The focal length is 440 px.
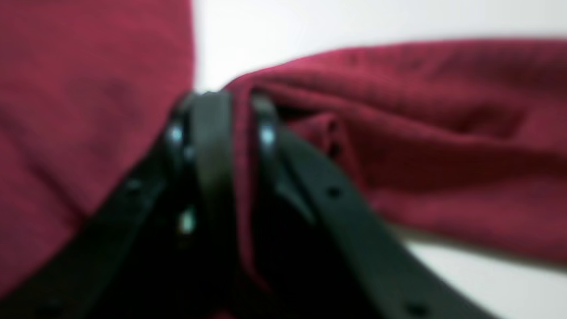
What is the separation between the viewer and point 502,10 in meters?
0.180

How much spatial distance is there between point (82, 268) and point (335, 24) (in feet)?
0.446

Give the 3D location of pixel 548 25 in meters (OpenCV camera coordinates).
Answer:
(0.100, -0.051, 0.179)

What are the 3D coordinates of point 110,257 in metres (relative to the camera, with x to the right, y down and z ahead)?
(-0.028, 0.016, 0.068)

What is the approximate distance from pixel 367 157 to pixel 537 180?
0.053 m

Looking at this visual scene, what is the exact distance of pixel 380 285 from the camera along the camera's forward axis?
65mm

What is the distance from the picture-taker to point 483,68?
0.151 meters

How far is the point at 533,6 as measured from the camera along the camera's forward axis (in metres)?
0.182

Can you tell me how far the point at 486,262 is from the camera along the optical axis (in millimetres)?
143

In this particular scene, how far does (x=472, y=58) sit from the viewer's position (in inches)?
5.93

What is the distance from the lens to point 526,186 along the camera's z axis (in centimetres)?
14.6

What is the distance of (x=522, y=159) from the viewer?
0.145 m

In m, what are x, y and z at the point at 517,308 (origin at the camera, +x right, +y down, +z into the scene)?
(0.070, 0.045, 0.142)

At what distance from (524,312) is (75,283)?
0.134m

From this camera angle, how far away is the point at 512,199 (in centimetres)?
14.5
